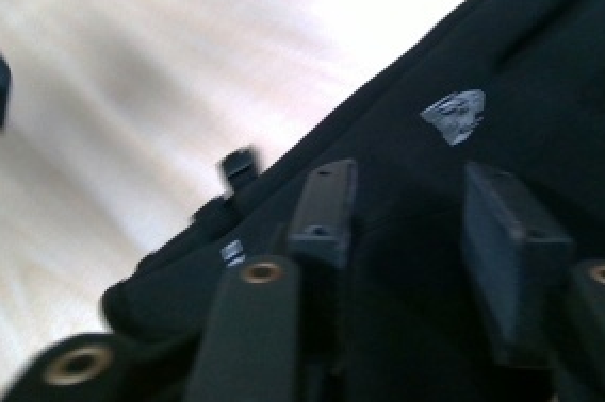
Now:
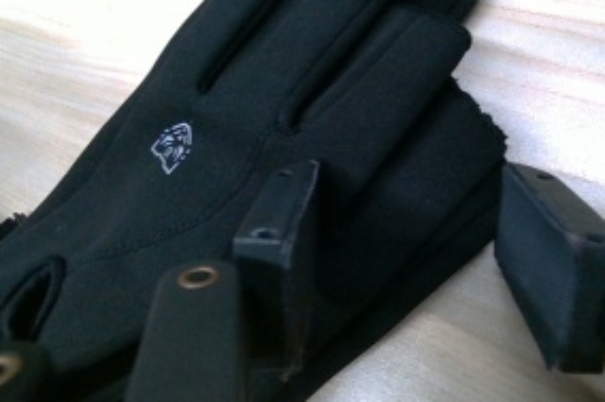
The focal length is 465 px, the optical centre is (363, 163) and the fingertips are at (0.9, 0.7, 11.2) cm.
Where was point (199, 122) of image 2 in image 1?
[493, 92]
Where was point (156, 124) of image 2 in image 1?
[435, 90]
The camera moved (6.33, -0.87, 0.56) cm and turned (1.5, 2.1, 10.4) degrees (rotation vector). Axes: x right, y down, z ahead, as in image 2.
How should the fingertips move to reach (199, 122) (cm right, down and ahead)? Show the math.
Match in image 1: (493, 92)
Lens distortion: small
Without the rotation = (493, 92) rotated by (-1.5, -2.1, -10.4) degrees = (461, 84)
Shift in x = 461 - 199 = 262 px
Pixels from centre = 461 - 363 = 98 px
Depth = (focal length * move right - pixels from centre * move ahead) / shift = (465 * 6.33 - 98 * 0.56) / 262 = (2943.45 - 54.88) / 262 = 2888.57 / 262 = 11.0 cm
Right of the camera = (x - centre x) * depth / focal length = (199 - 363) * 11.0 / 465 = -3.9 cm
Down from the camera = (y - centre y) * depth / focal length = (122 - 163) * 11.0 / 465 = -1.0 cm
Offset = (right, down, depth) - fingertips = (-3.9, -1.0, 11.0) - (0.9, 0.7, 11.2) = (-4.8, -1.7, -0.2) cm
Between the fingers? maybe
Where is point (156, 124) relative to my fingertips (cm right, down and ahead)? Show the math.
Match in image 1: (435, 90)
Lens distortion: small
Without the rotation = (435, 90) rotated by (-1.5, -2.1, -10.4) degrees = (404, 93)
Shift in x = 404 - 156 = 248 px
Pixels from centre = 404 - 363 = 41 px
Depth = (focal length * move right - pixels from centre * move ahead) / shift = (465 * 6.33 - 41 * 0.56) / 248 = (2943.45 - 22.96) / 248 = 2920.49 / 248 = 11.8 cm
Right of the camera = (x - centre x) * depth / focal length = (156 - 363) * 11.8 / 465 = -5.3 cm
Down from the camera = (y - centre y) * depth / focal length = (124 - 163) * 11.8 / 465 = -1.0 cm
Offset = (right, down, depth) - fingertips = (-5.3, -1.0, 11.8) - (0.9, 0.7, 11.2) = (-6.2, -1.7, 0.6) cm
Between the fingers? no
